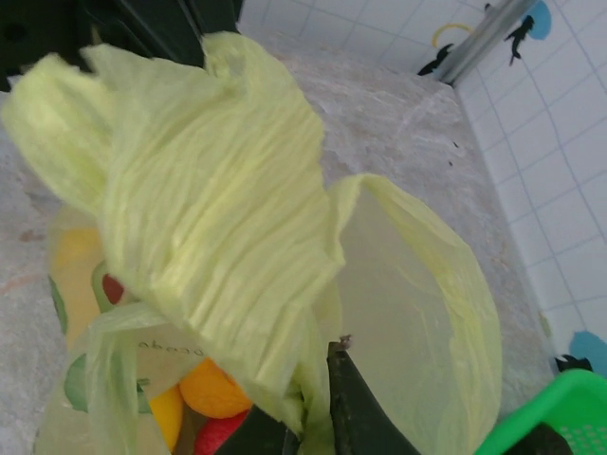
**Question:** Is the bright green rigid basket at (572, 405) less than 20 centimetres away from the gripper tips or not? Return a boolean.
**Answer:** False

